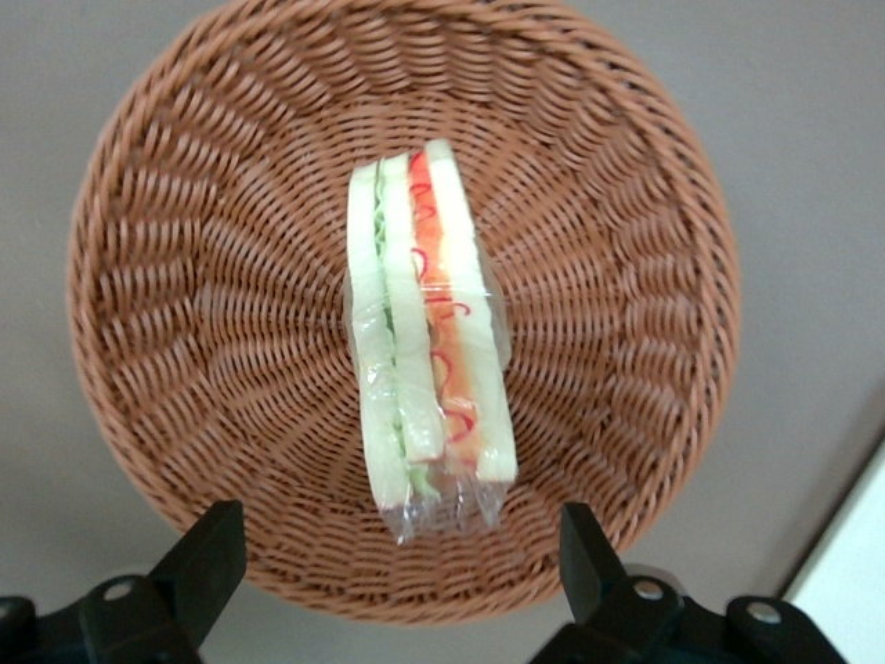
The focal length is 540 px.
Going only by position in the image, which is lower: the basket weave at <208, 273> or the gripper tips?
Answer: The gripper tips
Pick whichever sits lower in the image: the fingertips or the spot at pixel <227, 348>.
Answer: The fingertips
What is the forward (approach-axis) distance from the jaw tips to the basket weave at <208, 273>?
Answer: 13 centimetres
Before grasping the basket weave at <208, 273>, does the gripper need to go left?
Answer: Yes
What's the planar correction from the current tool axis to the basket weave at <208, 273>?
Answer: 11 centimetres left, 7 centimetres up
